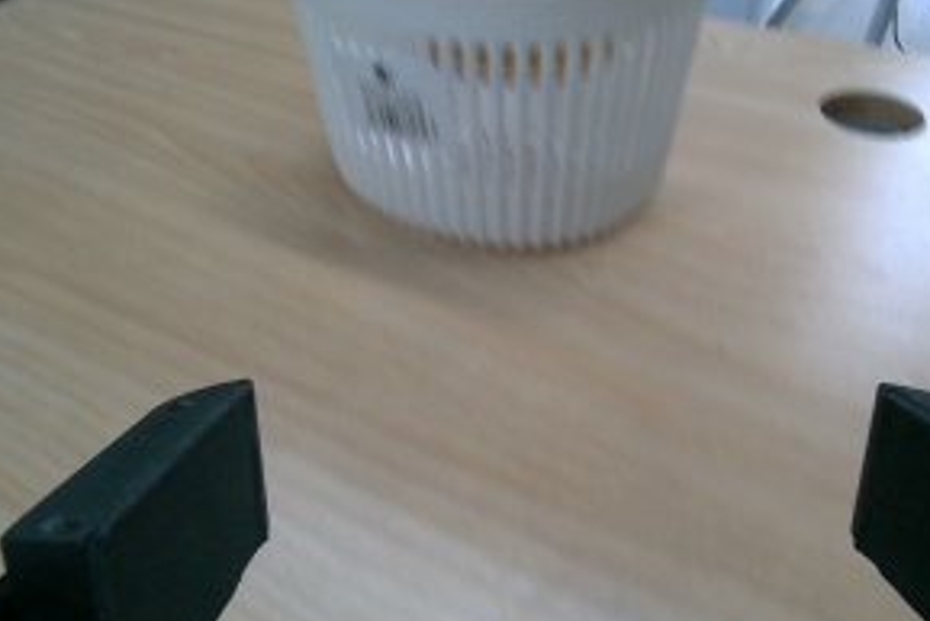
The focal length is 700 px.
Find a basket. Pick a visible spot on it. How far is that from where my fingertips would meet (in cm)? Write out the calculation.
Where the fingertips would meet: at (553, 416), depth ≈ 11.2 cm
Basket: at (500, 114), depth ≈ 23.5 cm
Forward = object depth - fingertip depth = 23.5 - 11.2 = 12.3 cm
Right of the fingertips ≈ -0.8 cm
Down from the fingertips ≈ -9.5 cm
Distance = √(forward² + right² + down²) = √(12.3² + (-0.8)² + (-9.5)²) = 15.6 cm
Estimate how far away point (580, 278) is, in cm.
26.6
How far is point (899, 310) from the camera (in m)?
0.251
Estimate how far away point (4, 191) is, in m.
0.315
